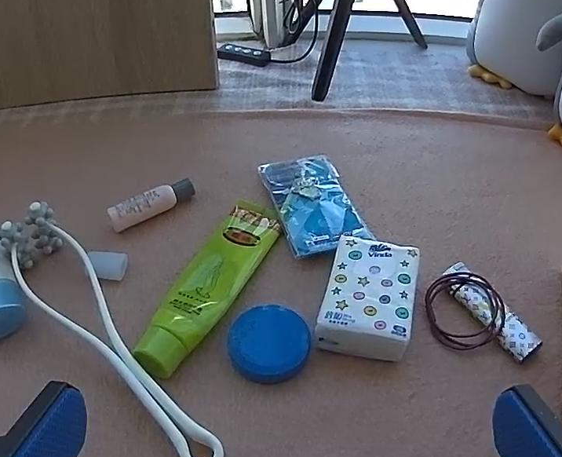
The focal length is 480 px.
How far from the camera would you say the point at (67,121) is? I need it in cm. Just the number.
=> 49.7
distance from camera to the point at (326,178)? I need it in cm. Just the number.
=> 39.1
What distance is the point at (49,92) from the camera at? I need it in cm. Just the number.
=> 52.3
How far away from the viewer does the point at (178,69) sit? I need it in cm. Just the number.
=> 50.3
Estimate the distance from the camera to the point at (547,378). I need it in cm. Just the number.
=> 26.3
how far between the point at (501,188) and the point at (67,121)
I need it in cm. Just the number.
=> 45.0
How much is the distance from the point at (178,69) to the point at (49,92)? I need it in cm. Just the number.
=> 16.9
